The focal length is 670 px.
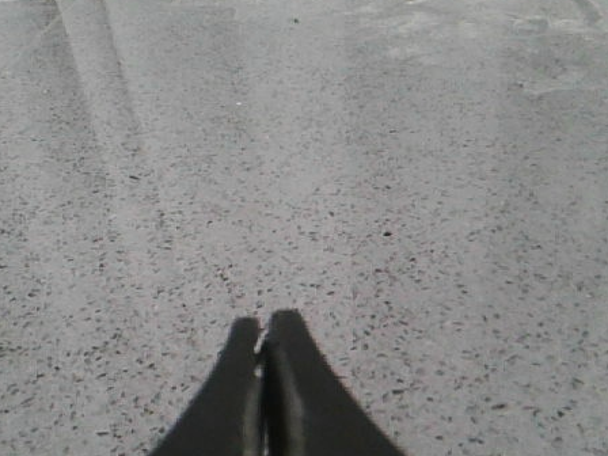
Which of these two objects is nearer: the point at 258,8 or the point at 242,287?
the point at 242,287

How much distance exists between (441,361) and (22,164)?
232mm

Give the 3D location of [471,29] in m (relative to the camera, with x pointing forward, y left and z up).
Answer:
(0.486, -0.121, 0.144)

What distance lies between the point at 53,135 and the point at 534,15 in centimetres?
35.9

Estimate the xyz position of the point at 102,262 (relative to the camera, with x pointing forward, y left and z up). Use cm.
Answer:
(26.1, 7.9, -1.4)

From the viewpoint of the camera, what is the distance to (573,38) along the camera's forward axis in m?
0.46

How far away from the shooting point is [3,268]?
0.26 metres

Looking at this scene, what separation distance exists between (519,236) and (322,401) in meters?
0.20

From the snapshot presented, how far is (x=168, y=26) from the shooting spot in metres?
0.52

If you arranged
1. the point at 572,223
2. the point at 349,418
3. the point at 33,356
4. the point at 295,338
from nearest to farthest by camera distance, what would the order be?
the point at 349,418, the point at 295,338, the point at 33,356, the point at 572,223

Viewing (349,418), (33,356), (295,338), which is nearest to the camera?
(349,418)

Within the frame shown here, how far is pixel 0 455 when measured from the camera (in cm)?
18.8

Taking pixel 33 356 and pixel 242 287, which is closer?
pixel 33 356

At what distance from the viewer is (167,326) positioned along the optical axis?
0.23 meters

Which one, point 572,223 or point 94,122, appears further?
point 94,122

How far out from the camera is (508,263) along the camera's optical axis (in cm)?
25.5

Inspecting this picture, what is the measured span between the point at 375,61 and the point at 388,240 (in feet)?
0.67

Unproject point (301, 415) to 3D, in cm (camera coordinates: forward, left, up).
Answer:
(8.2, 0.0, -2.2)

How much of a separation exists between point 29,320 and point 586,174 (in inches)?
9.52

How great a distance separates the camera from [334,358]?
0.22m

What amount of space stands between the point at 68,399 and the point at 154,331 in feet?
0.12

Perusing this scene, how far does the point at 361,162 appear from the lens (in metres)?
0.32

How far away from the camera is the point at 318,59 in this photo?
448 mm
